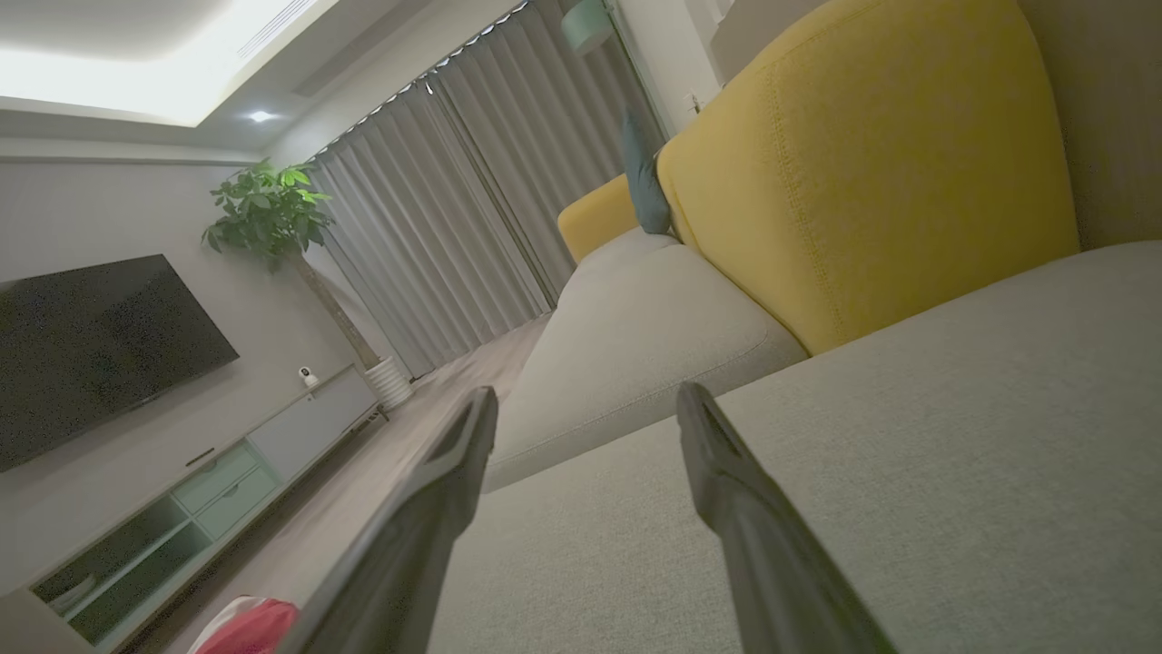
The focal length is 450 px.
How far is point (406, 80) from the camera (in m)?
3.353
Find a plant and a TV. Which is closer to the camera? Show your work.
Plant: pixel (273, 210), depth ≈ 304.2 cm
TV: pixel (92, 345), depth ≈ 199.0 cm
Compare the depths: 199.0 < 304.2
Answer: TV
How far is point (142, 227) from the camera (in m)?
2.525
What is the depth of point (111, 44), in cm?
221.7
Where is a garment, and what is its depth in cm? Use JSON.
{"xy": [255, 626], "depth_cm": 39.0}
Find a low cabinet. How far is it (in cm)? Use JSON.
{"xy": [182, 509], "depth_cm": 185.6}
